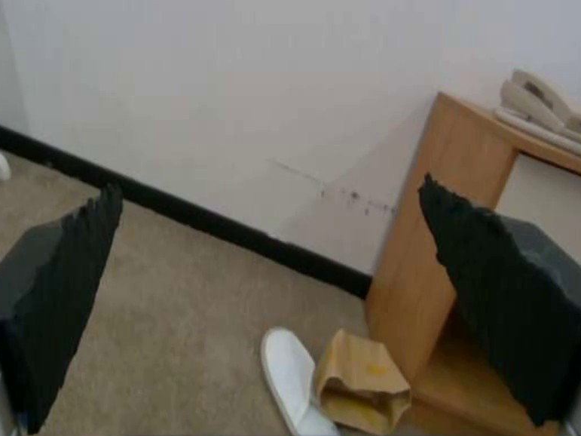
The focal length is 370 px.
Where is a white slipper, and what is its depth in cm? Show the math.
Pixel: (287, 361)
Edges: (273, 394), (311, 380)
Size in the image = √((311 - 273)² + (394 - 380)²) = 40 px
True size ≈ 7.4 cm
Distance from the camera = focal length × true size / size in the image = 370 × 7.4 / 40 = 68.5 cm
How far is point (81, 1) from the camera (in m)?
0.858
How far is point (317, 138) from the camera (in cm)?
88.3
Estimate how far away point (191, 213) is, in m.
0.975
